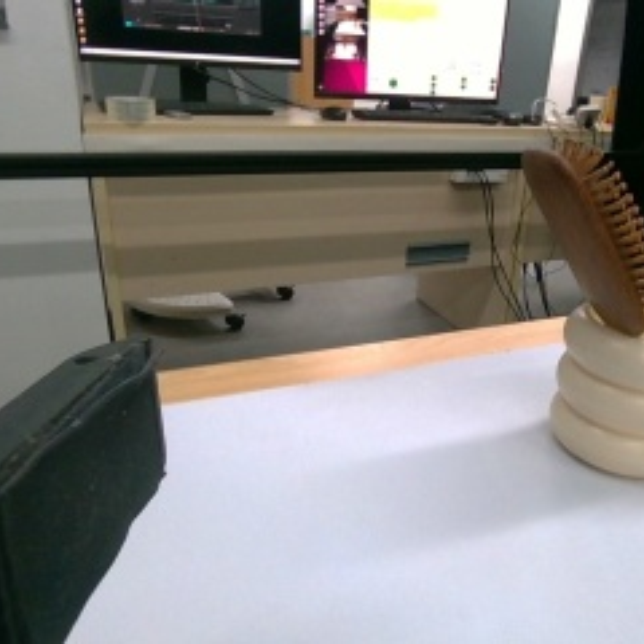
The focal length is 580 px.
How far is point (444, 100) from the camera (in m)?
1.86
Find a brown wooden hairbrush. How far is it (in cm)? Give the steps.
Pixel: (583, 199)
Edges: (564, 252), (638, 215)
Size in pixels = sqrt((638 - 564)^2 + (252 - 215)^2) = 83 px
Actual size: about 4.7 cm
Distance from the camera = focal length * actual size / size in pixels = 580 * 4.7 / 83 = 32.8 cm
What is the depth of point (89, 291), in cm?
134.9
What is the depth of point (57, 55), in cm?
116.1
